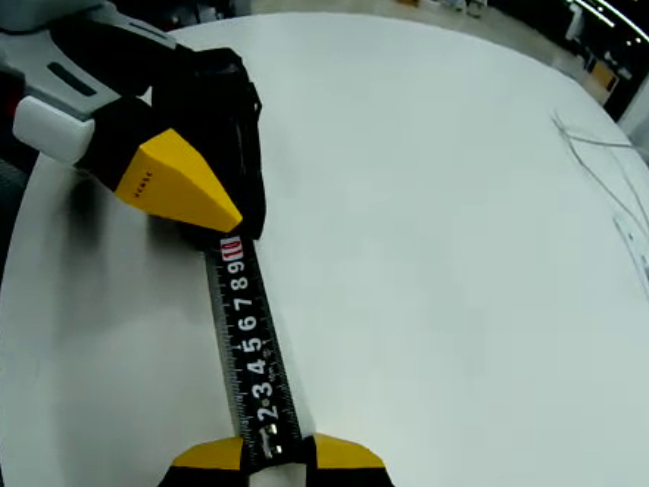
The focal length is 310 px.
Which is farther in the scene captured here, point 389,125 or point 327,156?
point 389,125

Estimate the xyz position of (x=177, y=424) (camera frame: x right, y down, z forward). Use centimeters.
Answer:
(-6.3, 7.9, 10.9)

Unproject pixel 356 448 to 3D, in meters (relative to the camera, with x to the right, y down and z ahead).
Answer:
(0.013, 0.066, 0.086)

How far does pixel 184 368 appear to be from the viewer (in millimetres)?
124

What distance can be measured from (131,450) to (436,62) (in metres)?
0.464

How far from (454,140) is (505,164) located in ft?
0.174

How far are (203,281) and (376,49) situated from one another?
0.334 m

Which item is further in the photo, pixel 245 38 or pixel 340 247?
pixel 245 38

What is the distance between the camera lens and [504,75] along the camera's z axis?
0.374m

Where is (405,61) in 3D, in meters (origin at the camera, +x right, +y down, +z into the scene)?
(0.101, -0.215, 0.315)

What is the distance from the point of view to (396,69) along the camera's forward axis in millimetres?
295

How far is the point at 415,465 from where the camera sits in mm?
113

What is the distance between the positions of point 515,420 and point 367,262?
0.125 meters

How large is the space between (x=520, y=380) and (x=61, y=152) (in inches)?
9.59

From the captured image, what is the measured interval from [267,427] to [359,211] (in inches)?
5.00

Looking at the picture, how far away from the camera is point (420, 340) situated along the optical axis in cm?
14.6

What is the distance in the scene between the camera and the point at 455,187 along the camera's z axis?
20.7 centimetres

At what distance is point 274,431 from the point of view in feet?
0.319

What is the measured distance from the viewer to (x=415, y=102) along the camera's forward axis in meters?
0.261

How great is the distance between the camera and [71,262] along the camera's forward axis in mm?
142

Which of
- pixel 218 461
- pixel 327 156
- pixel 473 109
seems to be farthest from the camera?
pixel 473 109

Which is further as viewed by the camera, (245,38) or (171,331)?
(245,38)

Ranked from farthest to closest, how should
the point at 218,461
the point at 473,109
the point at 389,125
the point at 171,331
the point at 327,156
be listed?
1. the point at 473,109
2. the point at 389,125
3. the point at 327,156
4. the point at 171,331
5. the point at 218,461
